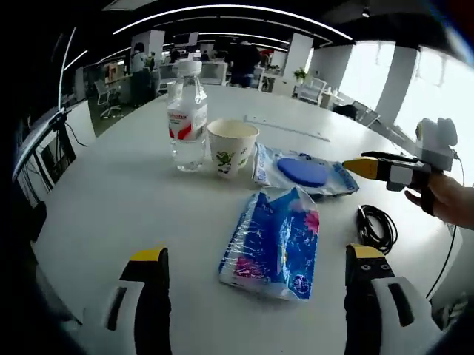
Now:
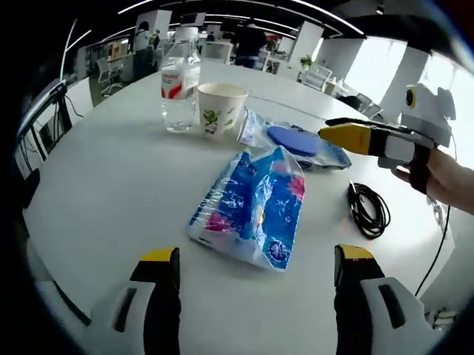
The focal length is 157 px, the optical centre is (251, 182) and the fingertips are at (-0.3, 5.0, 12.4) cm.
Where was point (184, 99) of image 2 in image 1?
[194, 140]
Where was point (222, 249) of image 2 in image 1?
[253, 290]
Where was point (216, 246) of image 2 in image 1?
[247, 287]
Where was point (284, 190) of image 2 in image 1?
[301, 226]
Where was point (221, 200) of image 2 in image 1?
[245, 242]
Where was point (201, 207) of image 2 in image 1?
[227, 251]
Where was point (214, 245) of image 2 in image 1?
[245, 287]
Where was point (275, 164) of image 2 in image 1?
[291, 203]
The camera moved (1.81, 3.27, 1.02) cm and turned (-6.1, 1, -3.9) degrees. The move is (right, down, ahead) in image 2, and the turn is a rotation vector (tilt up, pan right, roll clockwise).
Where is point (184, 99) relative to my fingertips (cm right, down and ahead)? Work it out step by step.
Same point in image 1: (194, 140)
Lens distortion: too large to triangulate
Depth by eye: about 19.2 cm
Right of the camera: about -9.9 cm
Down from the camera: about -12.2 cm
Offset = (right, down, depth) - fingertips = (-9.9, -12.2, 19.2) - (-0.3, 5.0, 12.4) = (-9.6, -17.2, 6.8) cm
Would closing now pinch that exact spot? no
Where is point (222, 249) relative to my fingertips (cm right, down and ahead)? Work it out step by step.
Same point in image 1: (253, 290)
Lens distortion: large, but it mostly cancels out here
With the camera's turn undone = (253, 290) rotated by (6.1, -1, 3.9) degrees = (244, 267)
Shift in x = 244 - 222 = 22 px
Pixels from centre = 244 - 251 = -7 px
Depth = (focal length * move right - pixels from centre * move ahead) / shift = (157 * 1.81 - (-7) * 1.02) / 22 = (284.17 - (-7.14)) / 22 = 291.31 / 22 = 13.2 cm
Right of the camera: about -2.6 cm
Down from the camera: about 6.1 cm
Offset = (right, down, depth) - fingertips = (-2.6, 6.1, 13.2) - (-0.3, 5.0, 12.4) = (-2.3, 1.1, 0.8) cm
Would closing now pinch that exact spot? maybe
